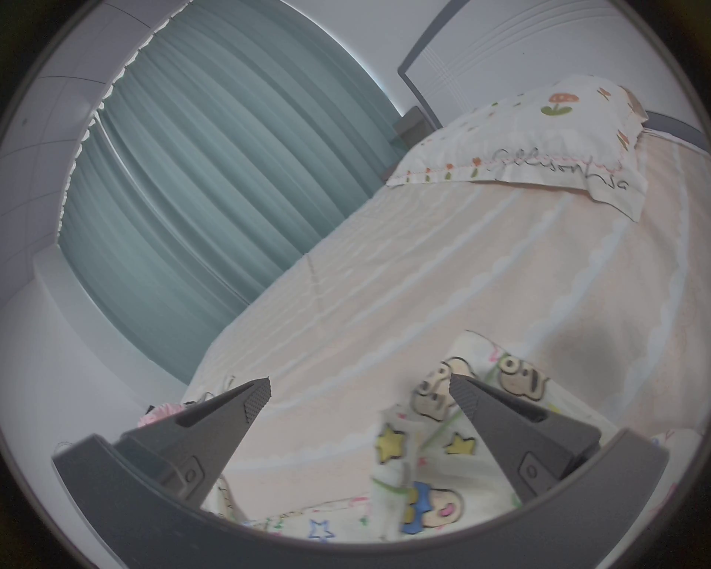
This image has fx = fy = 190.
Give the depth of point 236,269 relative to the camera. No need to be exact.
1.21 m.

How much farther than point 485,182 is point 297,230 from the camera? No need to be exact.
0.91 m.

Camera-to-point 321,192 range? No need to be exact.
1.12 m.

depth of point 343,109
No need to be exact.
0.94 m.

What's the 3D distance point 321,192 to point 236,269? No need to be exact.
0.78 m.

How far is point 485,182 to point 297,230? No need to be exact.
1.11 m.

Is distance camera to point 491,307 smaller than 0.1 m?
No.

